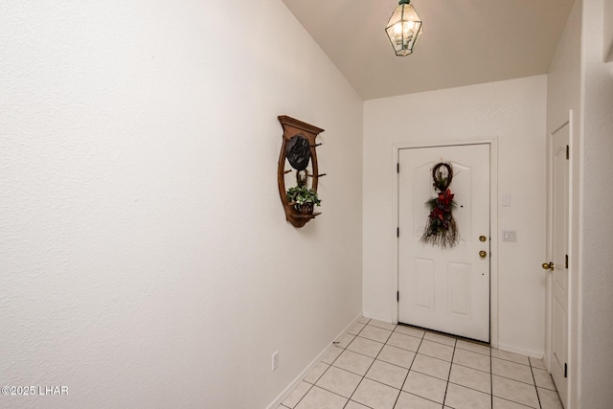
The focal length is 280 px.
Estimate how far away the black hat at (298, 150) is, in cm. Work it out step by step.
Edges: (298, 134), (298, 171)
Real size ≈ 26.0 cm
Apparent size = 171 − 134 = 37 px
Depth = focal length × real size / apparent size = 280 × 26.0 / 37 = 196.8 cm
